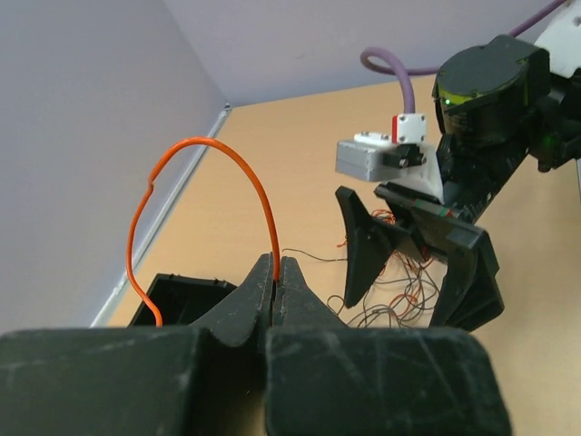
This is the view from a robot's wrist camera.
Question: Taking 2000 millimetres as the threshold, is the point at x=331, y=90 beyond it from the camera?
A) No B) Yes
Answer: A

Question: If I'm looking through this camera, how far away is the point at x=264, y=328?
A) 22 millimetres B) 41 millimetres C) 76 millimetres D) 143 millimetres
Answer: C

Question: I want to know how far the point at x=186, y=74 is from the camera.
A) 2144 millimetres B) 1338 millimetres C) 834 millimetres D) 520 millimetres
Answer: C

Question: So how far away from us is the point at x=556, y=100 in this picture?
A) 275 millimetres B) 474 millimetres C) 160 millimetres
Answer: A

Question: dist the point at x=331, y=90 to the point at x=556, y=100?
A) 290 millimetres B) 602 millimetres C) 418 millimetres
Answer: B

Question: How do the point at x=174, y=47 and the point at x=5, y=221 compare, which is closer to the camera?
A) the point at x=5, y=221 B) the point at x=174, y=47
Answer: A

